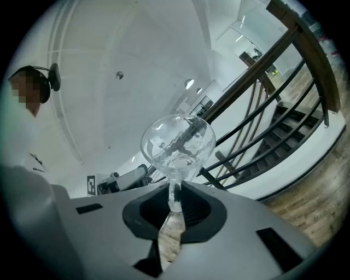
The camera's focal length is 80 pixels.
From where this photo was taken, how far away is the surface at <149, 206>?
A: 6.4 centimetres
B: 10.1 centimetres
A: 6.4 centimetres
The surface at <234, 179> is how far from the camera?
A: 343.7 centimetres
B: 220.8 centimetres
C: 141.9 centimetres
B: 220.8 centimetres
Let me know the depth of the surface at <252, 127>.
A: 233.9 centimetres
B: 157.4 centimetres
B: 157.4 centimetres
